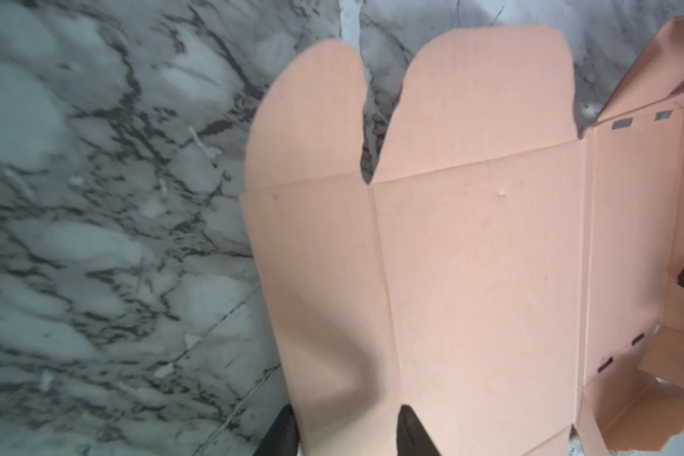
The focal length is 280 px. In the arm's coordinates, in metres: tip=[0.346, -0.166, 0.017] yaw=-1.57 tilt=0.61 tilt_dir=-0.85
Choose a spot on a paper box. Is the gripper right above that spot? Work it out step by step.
Paper box: pixel (468, 284)
Where the gripper would land: (336, 410)
Error right in the picture ≈ 0.056 m
Error up in the picture ≈ 0.039 m
Picture right, in the arm's axes = (cos(yaw), sin(yaw)) = (cos(-1.57), sin(-1.57)) = (0.001, -1.000)
Picture up, in the arm's axes = (-sin(yaw), cos(yaw)) = (1.000, 0.001)
Move = error right * picture right + error up * picture up = 0.056 * (0.001, -1.000) + 0.039 * (1.000, 0.001) = (0.039, -0.056) m
Target = tip + move = (0.346, -0.166) + (0.039, -0.056) = (0.385, -0.222) m
Length of the move = sqrt(0.039^2 + (-0.056)^2) = 0.068 m
Lined up (within 0.02 m)? 0.068 >= 0.02, so no
